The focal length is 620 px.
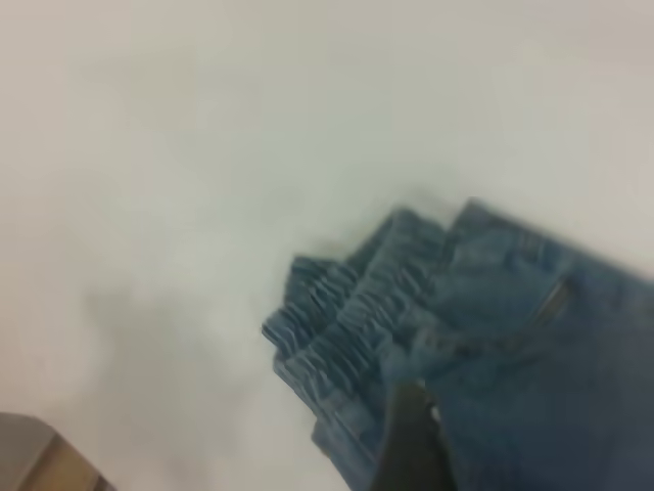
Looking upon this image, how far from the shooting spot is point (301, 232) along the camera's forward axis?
1.511 feet

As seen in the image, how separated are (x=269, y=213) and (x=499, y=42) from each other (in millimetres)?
204

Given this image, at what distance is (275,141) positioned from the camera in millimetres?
470

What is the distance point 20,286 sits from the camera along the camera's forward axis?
1.664 ft

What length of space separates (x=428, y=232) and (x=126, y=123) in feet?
0.834

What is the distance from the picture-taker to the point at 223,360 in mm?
466

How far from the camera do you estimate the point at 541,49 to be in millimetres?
434

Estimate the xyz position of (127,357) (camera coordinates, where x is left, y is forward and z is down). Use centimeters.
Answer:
(15.0, 48.3, 8.2)

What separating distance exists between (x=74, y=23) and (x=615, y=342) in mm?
477

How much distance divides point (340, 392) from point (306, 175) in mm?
160

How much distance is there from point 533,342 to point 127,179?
326 mm

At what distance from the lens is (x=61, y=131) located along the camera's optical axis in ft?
1.670

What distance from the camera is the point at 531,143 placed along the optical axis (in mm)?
431

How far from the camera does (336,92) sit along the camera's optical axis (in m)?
0.463

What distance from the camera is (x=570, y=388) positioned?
0.404m

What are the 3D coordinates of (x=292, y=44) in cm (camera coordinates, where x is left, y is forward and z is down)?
(2.1, 47.3, -15.6)

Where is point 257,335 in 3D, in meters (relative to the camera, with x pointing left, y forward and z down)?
(0.048, 0.462, 0.063)

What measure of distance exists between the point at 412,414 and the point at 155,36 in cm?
46.3
